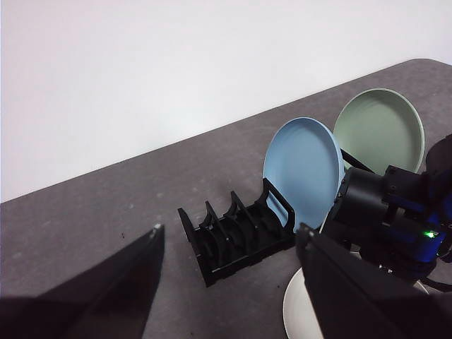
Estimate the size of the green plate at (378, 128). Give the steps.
Physical size ≈ 13.6 cm
Edge pixels: (363, 163), (407, 100)
Size in the image = √((407 - 363)² + (163 - 100)²) = 77 px
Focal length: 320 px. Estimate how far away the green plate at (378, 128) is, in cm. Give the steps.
Depth = focal length · physical size / size in the image = 320 · 13.6 / 77 = 56.5 cm
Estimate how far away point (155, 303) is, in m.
0.520
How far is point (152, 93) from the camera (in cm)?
81.0
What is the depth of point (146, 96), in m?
0.808
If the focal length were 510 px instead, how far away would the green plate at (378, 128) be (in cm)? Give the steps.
Depth = focal length · physical size / size in the image = 510 · 13.6 / 77 = 90.1 cm
